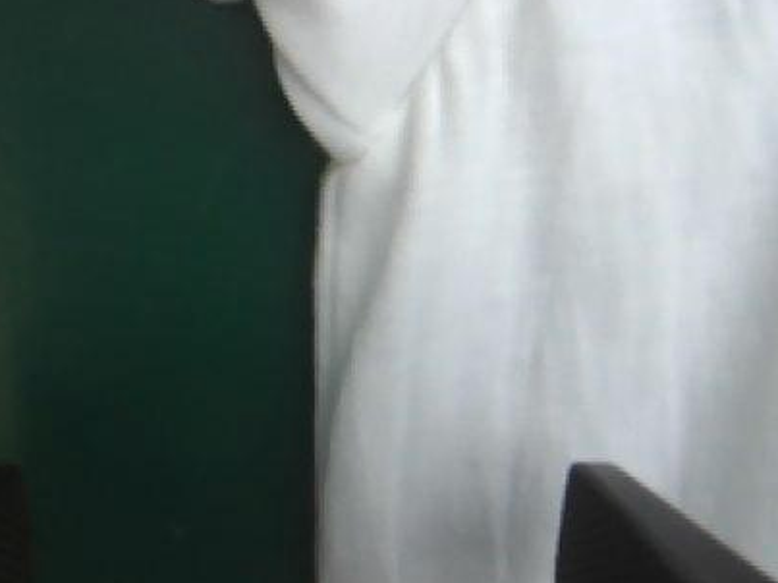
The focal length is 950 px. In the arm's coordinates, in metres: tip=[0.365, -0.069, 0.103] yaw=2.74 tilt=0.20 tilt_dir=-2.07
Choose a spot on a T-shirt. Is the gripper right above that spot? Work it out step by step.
T-shirt: pixel (611, 97)
Where the gripper would land: (299, 469)
Offset right in the picture ≈ 0.045 m
Offset up in the picture ≈ 0.053 m
Picture right, in the arm's axes = (cos(yaw), sin(yaw)) = (cos(2.74), sin(2.74)) = (-0.920, 0.391)
Picture up, in the arm's axes = (-sin(yaw), cos(yaw)) = (-0.391, -0.920)
Move = offset right × picture right + offset up × picture up = 0.045 × (-0.920, 0.391) + 0.053 × (-0.391, -0.920) = (-0.062, -0.031) m
Goal = tip + move = (0.365, -0.069) + (-0.062, -0.031) = (0.303, -0.100) m
Distance to move = √((-0.062)² + (-0.031)²) = 0.069 m
Lined up (within 0.02 m)? 0.069 ≥ 0.02, so no
